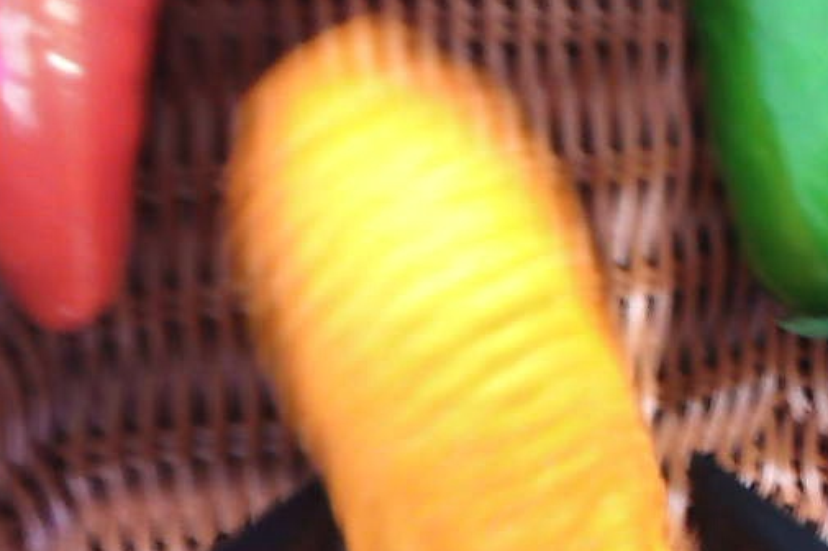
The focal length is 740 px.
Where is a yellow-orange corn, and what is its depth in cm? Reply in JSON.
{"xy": [463, 327], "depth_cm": 9.0}
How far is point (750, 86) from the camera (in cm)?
11.3
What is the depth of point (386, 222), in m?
0.090
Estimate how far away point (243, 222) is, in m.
0.093
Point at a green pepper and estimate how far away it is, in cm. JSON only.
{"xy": [815, 115], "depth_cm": 10.8}
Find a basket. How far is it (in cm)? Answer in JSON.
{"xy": [543, 0], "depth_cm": 12.7}
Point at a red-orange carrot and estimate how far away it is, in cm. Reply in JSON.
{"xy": [63, 99], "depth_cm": 9.3}
